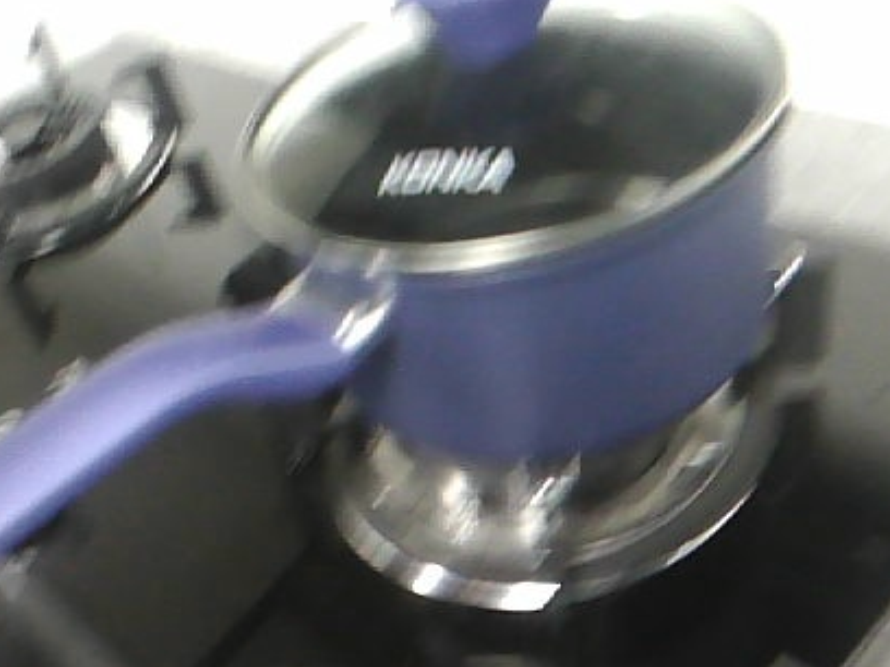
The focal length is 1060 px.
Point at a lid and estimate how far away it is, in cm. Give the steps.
Position in the image: (413, 158)
Edge pixels: (244, 142), (764, 138)
Size in pixels = sqrt((764 - 244)^2 + (142 - 138)^2) = 520 px
Actual size: about 15.9 cm
Depth = focal length * actual size / size in pixels = 1060 * 15.9 / 520 = 32.4 cm
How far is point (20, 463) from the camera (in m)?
0.252
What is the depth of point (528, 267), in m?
0.281
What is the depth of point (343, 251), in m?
0.299
